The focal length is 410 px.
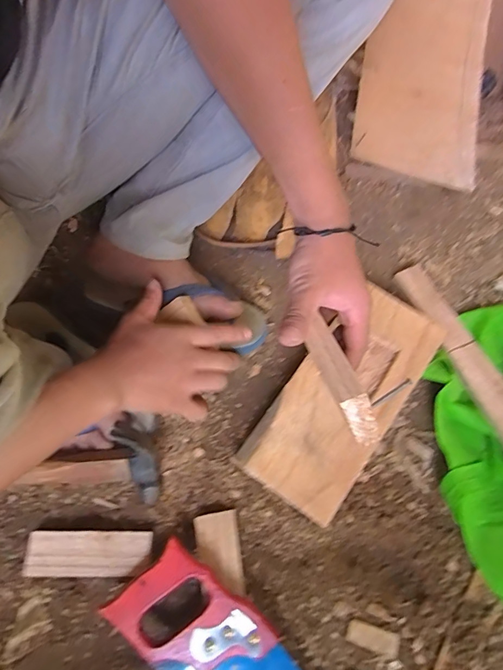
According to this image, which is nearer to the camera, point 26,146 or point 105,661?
point 26,146

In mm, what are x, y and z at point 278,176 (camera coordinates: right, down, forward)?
(21, -122, 316)

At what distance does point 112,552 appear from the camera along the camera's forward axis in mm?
419

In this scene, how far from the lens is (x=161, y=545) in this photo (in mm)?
427

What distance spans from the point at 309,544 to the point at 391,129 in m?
0.565

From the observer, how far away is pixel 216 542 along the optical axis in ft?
1.394

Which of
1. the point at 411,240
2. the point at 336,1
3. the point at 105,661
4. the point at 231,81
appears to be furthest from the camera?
the point at 411,240

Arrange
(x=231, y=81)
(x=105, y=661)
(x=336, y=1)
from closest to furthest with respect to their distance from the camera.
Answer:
(x=231, y=81)
(x=336, y=1)
(x=105, y=661)

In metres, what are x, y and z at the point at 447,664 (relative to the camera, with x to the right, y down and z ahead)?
(0.192, 0.323, 0.401)

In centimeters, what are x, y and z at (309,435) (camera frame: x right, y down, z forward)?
(6.2, 10.7, 43.8)

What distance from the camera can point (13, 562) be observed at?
422 millimetres

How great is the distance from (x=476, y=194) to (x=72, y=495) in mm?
706

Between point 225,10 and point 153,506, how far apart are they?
446 mm

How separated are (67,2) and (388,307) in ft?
1.377

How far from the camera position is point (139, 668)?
390 mm

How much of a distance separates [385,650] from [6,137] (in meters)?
0.573

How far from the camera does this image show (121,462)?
0.429 metres

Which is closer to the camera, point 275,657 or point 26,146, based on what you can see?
point 26,146

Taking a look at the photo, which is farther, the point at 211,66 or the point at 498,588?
the point at 498,588

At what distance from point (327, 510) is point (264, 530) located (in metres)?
0.085

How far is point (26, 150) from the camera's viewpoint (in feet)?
1.096

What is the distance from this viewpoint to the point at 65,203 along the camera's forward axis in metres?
0.385

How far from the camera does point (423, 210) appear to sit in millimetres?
627
